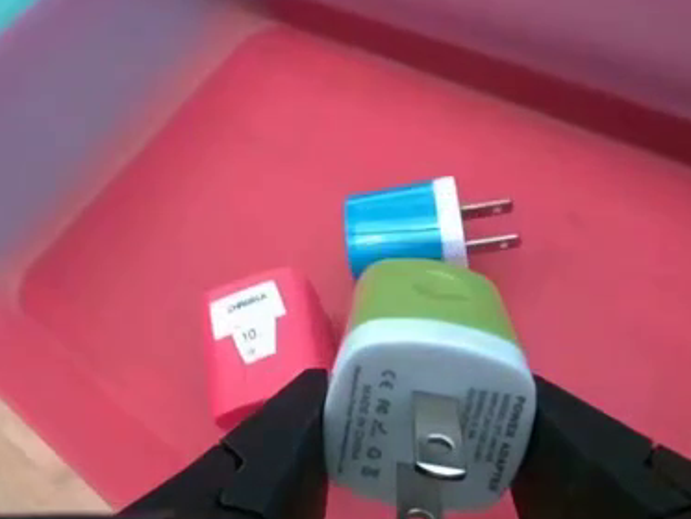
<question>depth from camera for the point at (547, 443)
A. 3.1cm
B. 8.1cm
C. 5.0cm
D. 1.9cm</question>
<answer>B</answer>
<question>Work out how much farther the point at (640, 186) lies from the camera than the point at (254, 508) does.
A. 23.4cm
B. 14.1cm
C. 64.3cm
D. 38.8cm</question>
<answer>B</answer>
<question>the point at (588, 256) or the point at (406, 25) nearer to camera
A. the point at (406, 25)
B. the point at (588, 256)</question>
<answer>B</answer>
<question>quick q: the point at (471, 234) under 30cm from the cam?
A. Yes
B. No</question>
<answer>A</answer>
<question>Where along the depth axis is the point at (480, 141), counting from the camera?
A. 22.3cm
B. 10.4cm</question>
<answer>A</answer>
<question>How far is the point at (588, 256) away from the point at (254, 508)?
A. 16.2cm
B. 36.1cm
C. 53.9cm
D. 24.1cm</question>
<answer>A</answer>
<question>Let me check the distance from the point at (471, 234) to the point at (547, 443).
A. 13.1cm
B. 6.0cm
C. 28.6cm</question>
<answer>A</answer>
